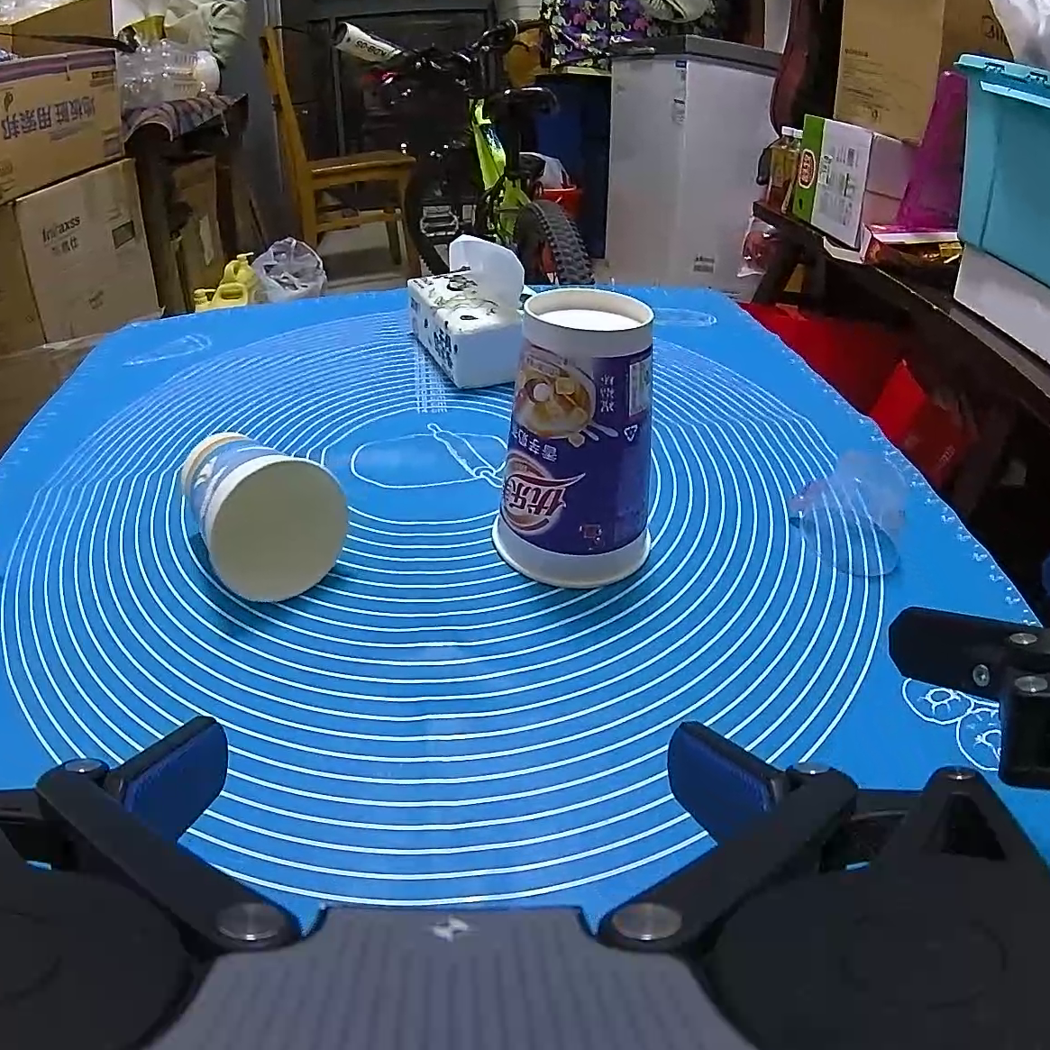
### The blue-and-white cup at (267, 526) lands on which side, right or left, if the image is flipped top-to-bottom?
Left.

### Which thirds line could the blue-and-white cup at (267, 526) reach without crossing the centre of the frame: right or left?
Left.

